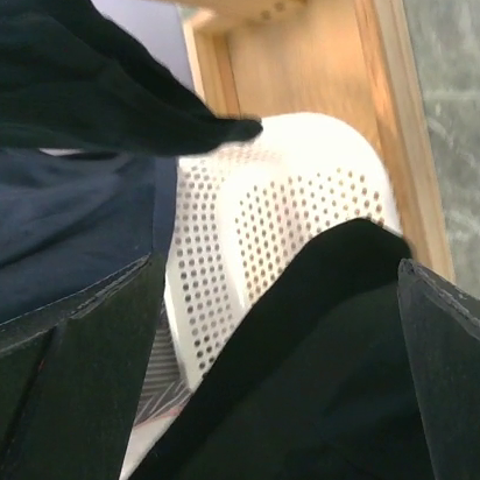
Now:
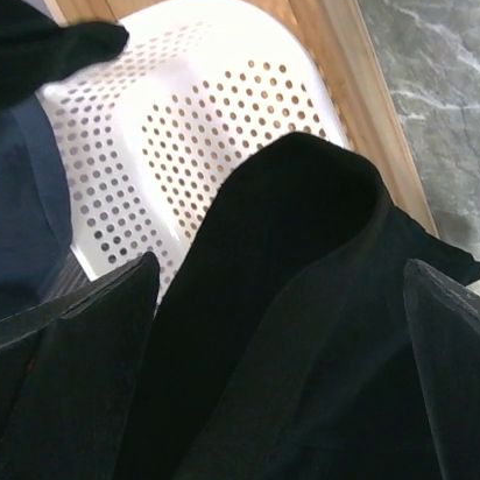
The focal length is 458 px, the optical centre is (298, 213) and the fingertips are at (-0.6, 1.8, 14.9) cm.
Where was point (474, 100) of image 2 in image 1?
out of view
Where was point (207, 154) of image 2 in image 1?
[286, 232]
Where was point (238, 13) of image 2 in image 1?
[341, 132]
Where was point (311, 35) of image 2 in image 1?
[390, 158]
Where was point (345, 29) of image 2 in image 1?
[416, 159]
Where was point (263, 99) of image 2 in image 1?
[342, 199]
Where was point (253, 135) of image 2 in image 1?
[326, 225]
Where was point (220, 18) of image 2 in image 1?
[327, 133]
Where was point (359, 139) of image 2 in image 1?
[412, 241]
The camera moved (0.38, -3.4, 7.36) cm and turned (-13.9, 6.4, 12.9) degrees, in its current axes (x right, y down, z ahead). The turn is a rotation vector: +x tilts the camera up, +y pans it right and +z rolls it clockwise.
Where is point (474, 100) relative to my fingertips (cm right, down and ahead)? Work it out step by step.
In image 1: out of view, so can't triangulate
Depth by eye ≈ 28.4 cm
Right of the camera = (x - centre x) * depth / focal length = (474 - 298) * 28.4 / 458 = 10.9 cm
Down from the camera = (y - centre y) * depth / focal length = (100 - 213) * 28.4 / 458 = -7.0 cm
Offset = (right, down, depth) - fingertips = (10.9, -7.0, 28.4) - (-0.6, 1.8, 14.9) = (11.5, -8.8, 13.5) cm
Between the fingers? no
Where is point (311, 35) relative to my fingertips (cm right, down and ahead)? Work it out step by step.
In image 1: (390, 158)
Lens distortion: small
With the camera's turn undone = (390, 158) rotated by (13.9, -6.4, -12.9) degrees = (314, 27)
Disparity in y = 27 - 35 = -8 px, too small to triangulate
Depth by eye ≈ 26.1 cm
Right of the camera = (x - centre x) * depth / focal length = (311 - 298) * 26.1 / 458 = 0.7 cm
Down from the camera = (y - centre y) * depth / focal length = (35 - 213) * 26.1 / 458 = -10.1 cm
Offset = (right, down, depth) - fingertips = (0.7, -10.1, 26.1) - (-0.6, 1.8, 14.9) = (1.3, -11.9, 11.2) cm
Between the fingers? no
